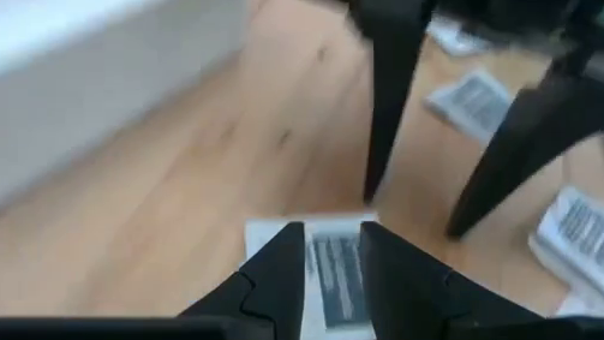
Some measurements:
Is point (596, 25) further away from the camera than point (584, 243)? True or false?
false
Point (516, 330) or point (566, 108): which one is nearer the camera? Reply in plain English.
The nearer to the camera, of point (516, 330) and point (566, 108), is point (516, 330).
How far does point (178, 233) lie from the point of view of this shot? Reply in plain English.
Along the camera's viewing axis, point (178, 233) is 156 millimetres out.
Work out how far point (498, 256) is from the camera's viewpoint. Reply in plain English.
In this image, the depth of point (498, 256) is roughly 169 millimetres.
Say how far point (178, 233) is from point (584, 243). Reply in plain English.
The Euclidean distance from point (178, 233) to point (584, 243) measures 182 millimetres.
